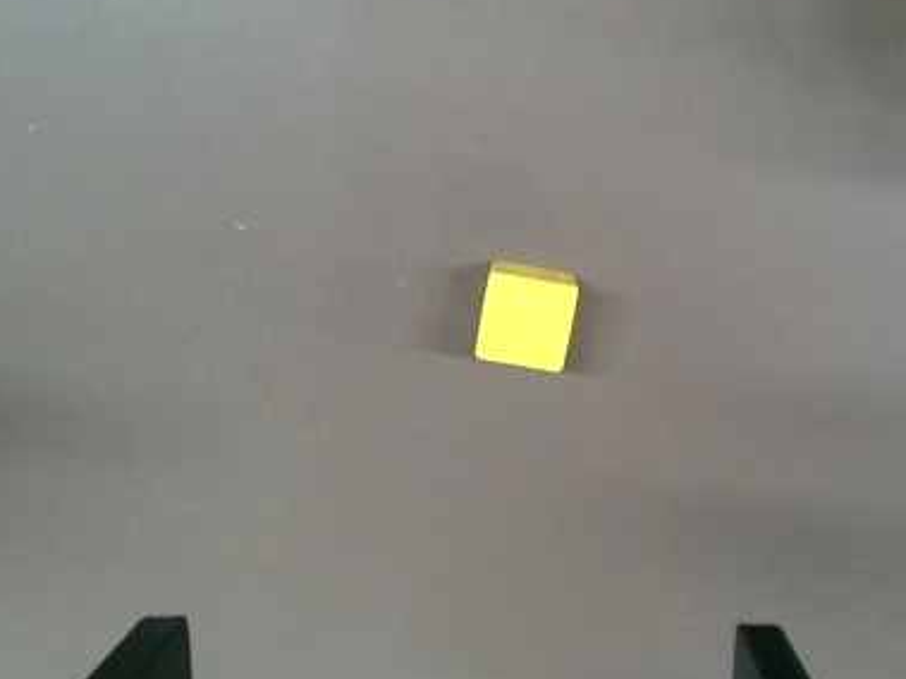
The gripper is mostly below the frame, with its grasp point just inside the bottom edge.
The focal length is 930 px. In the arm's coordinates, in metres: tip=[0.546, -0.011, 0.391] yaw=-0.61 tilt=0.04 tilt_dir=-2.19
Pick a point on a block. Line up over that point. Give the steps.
Block: at (527, 319)
Where the gripper would land: (505, 320)
Error right in the image ≈ 0.012 m
Error up in the image ≈ 0.000 m
Image right, in the arm's axes = (cos(yaw), sin(yaw)) = (cos(-0.61), sin(-0.61)) = (0.820, -0.573)
Image up, in the arm's axes = (-sin(yaw), cos(yaw)) = (0.573, 0.820)
Move = error right × image right + error up × image up = 0.012 × (0.820, -0.573) + 0.000 × (0.573, 0.820) = (0.010, -0.007) m
New position = tip + move = (0.546, -0.011) + (0.010, -0.007) = (0.556, -0.018) m
Length of the move = √(0.010² + (-0.007)²) = 0.012 m
Already lined up (within 0.02 m)? 0.012 < 0.02, so yes
